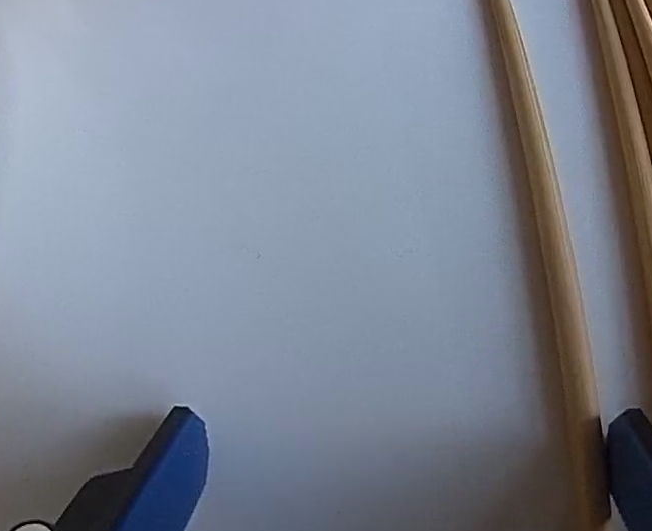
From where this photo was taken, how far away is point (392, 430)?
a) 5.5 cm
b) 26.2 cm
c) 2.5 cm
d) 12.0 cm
d) 12.0 cm
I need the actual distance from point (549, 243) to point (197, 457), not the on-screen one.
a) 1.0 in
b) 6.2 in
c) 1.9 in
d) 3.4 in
d) 3.4 in
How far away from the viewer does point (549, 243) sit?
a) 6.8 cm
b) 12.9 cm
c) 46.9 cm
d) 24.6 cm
b) 12.9 cm
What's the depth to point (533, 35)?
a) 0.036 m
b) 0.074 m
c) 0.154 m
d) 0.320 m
c) 0.154 m
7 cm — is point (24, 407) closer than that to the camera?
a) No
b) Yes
a) No
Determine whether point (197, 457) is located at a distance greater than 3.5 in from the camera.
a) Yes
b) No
a) Yes
